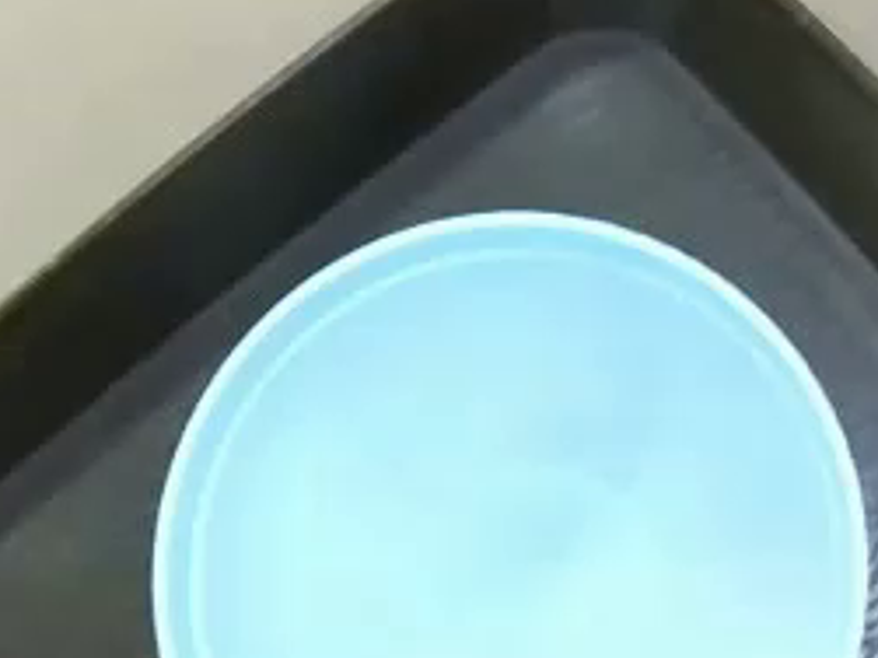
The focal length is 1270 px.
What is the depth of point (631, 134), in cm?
25.6
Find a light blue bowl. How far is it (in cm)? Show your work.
Pixel: (515, 540)
Endpoints: (155, 575), (865, 575)
Span in the image = 865 - 155 = 710 px
Real span: about 11.0 cm
Depth = focal length * real span / span in the image = 1270 * 11.0 / 710 = 19.7 cm
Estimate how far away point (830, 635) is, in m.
0.180
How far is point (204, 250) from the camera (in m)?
0.262
